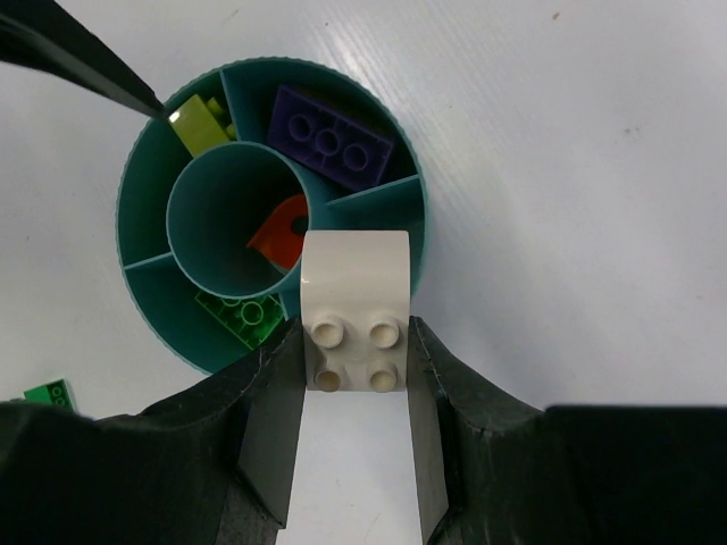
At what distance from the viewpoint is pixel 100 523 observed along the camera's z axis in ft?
0.139

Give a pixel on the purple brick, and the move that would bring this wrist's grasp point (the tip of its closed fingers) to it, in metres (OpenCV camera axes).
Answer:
(329, 143), offset (-0.016, -0.081, 0.073)

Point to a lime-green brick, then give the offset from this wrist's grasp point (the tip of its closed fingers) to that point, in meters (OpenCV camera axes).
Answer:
[195, 125], offset (-0.077, -0.086, 0.057)

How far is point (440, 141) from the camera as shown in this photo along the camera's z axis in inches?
10.92

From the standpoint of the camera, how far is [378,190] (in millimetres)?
187

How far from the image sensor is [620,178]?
261mm

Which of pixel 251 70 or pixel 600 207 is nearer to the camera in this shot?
pixel 251 70

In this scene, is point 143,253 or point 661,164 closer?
point 143,253

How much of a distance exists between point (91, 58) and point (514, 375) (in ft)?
0.839

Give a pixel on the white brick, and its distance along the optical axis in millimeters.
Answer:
(356, 284), 127 millimeters

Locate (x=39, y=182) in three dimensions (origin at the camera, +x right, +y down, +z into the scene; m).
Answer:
(-0.245, -0.065, 0.325)

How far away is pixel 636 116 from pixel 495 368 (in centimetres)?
17.1

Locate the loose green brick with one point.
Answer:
[48, 394]

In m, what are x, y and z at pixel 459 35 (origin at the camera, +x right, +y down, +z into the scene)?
(0.053, -0.144, 0.274)

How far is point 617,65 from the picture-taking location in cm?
26.0

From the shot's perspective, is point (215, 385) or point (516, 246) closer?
point (215, 385)

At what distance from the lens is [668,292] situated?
0.259 metres

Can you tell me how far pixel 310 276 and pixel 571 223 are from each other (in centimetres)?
19.7

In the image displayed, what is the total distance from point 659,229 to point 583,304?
61 millimetres

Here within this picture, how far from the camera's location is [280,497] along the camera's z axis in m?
0.102

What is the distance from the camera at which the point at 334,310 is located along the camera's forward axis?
12.9 cm

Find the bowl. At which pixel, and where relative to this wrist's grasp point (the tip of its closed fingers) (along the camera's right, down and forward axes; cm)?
(136, 182), offset (-11.0, -6.1, 6.7)
